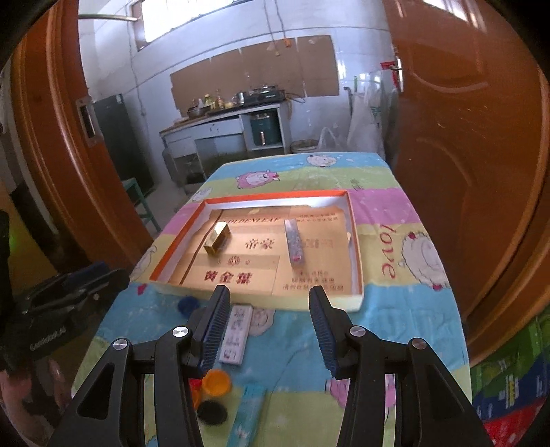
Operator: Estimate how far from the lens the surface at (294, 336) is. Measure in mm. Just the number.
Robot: 217
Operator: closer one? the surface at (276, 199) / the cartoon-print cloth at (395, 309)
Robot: cartoon-print cloth at (395, 309)
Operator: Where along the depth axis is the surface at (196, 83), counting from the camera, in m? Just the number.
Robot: 1.78
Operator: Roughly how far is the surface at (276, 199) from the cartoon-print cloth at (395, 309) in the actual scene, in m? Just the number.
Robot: 0.29
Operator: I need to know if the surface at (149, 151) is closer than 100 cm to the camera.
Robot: Nope.
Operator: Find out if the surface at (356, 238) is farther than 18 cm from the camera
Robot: Yep.
